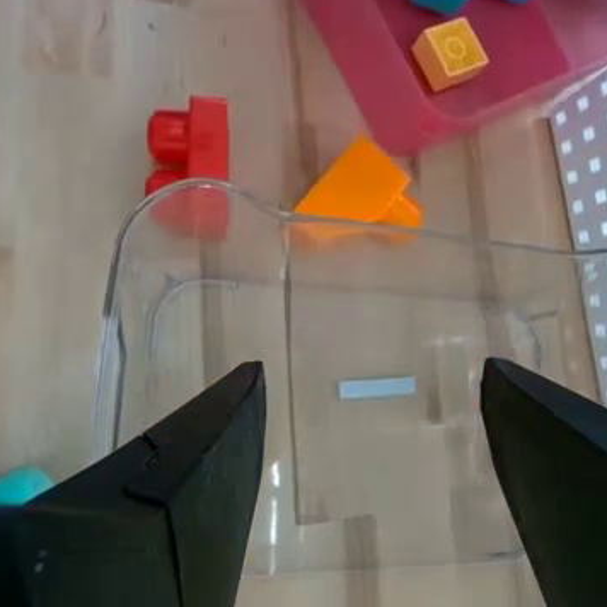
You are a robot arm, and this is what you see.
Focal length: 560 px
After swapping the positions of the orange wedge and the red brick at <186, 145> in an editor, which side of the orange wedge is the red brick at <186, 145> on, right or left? right
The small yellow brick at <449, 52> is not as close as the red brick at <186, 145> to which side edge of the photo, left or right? left
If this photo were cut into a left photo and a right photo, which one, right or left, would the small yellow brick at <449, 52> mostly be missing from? left
